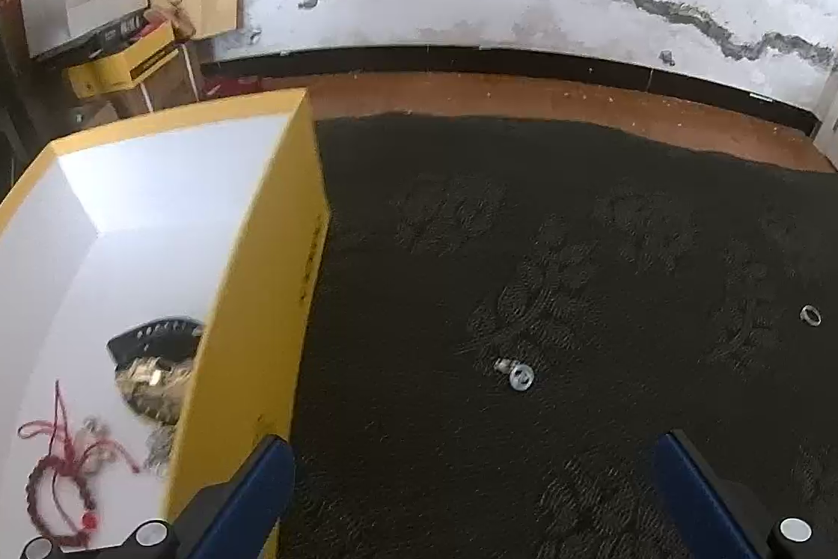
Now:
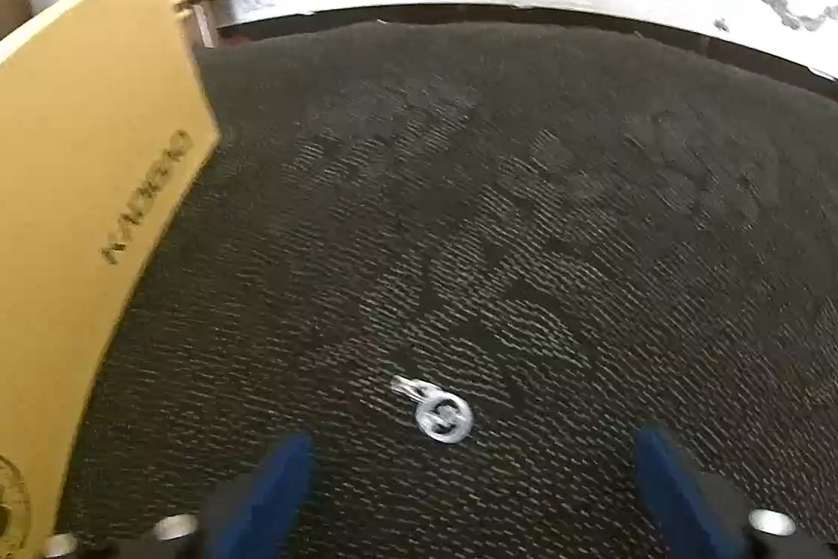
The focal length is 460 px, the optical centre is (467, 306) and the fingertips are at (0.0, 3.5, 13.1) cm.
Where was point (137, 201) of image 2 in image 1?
[307, 266]
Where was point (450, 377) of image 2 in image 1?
[521, 359]
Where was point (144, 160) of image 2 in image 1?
[309, 239]
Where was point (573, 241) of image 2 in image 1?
[571, 286]
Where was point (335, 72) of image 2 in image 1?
[389, 162]
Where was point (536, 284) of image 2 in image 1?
[554, 311]
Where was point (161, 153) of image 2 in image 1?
[314, 231]
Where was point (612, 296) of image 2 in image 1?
[594, 316]
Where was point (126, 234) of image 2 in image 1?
[305, 288]
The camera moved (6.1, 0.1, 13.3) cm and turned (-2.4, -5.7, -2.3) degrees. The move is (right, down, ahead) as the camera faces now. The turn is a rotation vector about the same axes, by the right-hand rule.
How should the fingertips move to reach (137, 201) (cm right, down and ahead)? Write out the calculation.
Match in image 1: (307, 266)
Lens distortion: too large to triangulate
Depth by eye ~ 14.4 cm
Right of the camera ~ -13.1 cm
Down from the camera ~ -4.2 cm
From the fingertips = (right, down, depth) - fingertips = (-13.1, -4.2, 14.4) - (0.0, 3.5, 13.1) = (-13.1, -7.7, 1.3) cm
Between the fingers? no
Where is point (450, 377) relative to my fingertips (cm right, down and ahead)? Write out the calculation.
Match in image 1: (521, 359)
Lens distortion: small
With the camera's turn undone = (521, 359) rotated by (2.4, 5.7, 2.3) degrees = (566, 343)
Shift in x = 566 - 450 = 116 px
Pixels from centre = 566 - 467 = 99 px
Depth = (focal length * move right - pixels from centre * move ahead) / shift = (460 * 6.1 - 99 * 13.3) / 116 = (2806 - 1316.7) / 116 = 1489.3 / 116 = 12.8 cm
Right of the camera = (x - centre x) * depth / focal length = (450 - 467) * 12.8 / 460 = -0.5 cm
Down from the camera = (y - centre y) * depth / focal length = (377 - 306) * 12.8 / 460 = 2.0 cm
From the fingertips = (right, down, depth) - fingertips = (-0.5, 2.0, 12.8) - (0.0, 3.5, 13.1) = (-0.5, -1.5, -0.3) cm
Between the fingers? maybe
